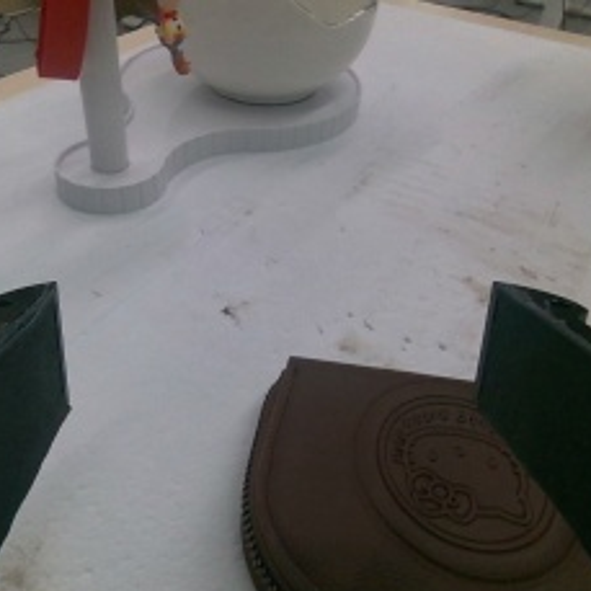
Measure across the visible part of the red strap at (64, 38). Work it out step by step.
Physical span ≈ 1.8 cm
Edges: (40, 37), (84, 40)
Span in pixels = √((84 - 40)² + (40 - 37)²) = 44 px
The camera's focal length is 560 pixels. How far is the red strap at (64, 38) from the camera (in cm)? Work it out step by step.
Distance = focal length · physical span / span in pixels = 560 · 1.8 / 44 = 22.9 cm
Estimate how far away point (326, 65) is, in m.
0.332
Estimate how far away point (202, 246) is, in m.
0.273
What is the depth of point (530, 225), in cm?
29.7
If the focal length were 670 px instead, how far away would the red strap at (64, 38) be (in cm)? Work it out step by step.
Distance = focal length · physical span / span in pixels = 670 · 1.8 / 44 = 27.4 cm
